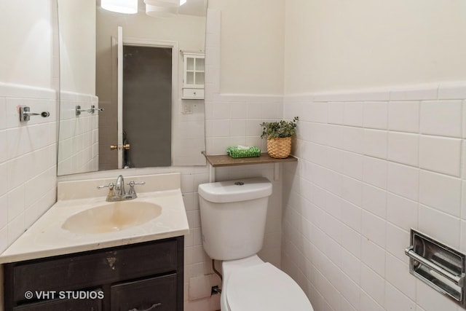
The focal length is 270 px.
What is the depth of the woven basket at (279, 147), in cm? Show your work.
Edges: (267, 147), (291, 147)
True size ≈ 14.3 cm
Size in the image = 291 − 267 = 24 px
Depth = focal length × true size ÷ size in the image = 270 × 14.3 ÷ 24 = 160.9 cm
